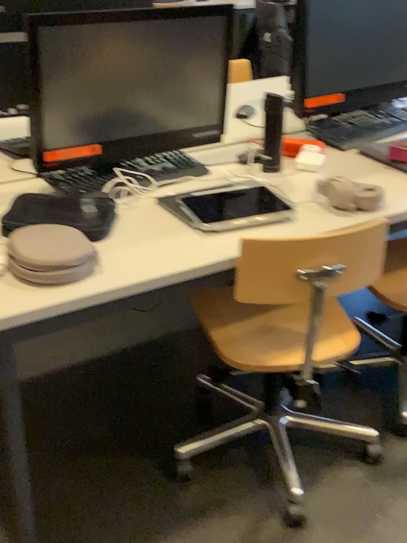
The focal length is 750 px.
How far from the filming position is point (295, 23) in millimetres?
2298

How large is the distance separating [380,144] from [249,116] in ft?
1.45

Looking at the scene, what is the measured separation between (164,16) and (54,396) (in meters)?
1.20

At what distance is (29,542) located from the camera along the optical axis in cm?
170

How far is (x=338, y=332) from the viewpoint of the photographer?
6.76 feet

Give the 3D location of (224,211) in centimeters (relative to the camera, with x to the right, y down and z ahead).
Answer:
(5, -15, 185)

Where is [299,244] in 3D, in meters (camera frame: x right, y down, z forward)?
(0.21, -0.06, 1.66)

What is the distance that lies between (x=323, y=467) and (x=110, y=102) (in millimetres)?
1167

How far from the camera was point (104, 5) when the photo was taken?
2104mm

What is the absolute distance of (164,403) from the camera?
2.36 metres

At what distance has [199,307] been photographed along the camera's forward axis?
2081 mm

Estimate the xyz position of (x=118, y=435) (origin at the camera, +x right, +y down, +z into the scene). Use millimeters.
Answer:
(-250, 482, 2234)

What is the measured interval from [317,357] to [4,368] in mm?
819

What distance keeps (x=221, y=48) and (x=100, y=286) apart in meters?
0.92

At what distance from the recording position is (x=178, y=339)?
8.73 ft

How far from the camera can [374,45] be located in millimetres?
2475

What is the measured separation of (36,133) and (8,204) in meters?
0.20

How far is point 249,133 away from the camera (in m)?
2.43
